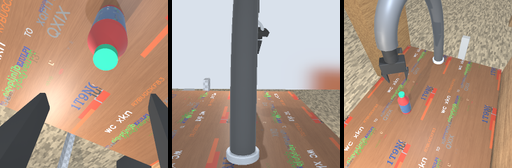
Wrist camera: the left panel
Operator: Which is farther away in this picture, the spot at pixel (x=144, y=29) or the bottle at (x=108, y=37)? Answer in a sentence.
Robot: I'd go with the spot at pixel (x=144, y=29).
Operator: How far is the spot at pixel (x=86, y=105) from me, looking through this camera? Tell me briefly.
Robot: Around 488 mm.
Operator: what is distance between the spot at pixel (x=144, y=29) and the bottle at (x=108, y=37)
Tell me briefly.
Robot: Straight line: 167 mm.
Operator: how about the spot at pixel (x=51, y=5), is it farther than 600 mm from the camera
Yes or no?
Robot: No.
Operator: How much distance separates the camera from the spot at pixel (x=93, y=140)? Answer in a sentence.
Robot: Its depth is about 593 mm.
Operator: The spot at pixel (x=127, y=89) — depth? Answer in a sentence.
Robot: The depth is 425 mm.
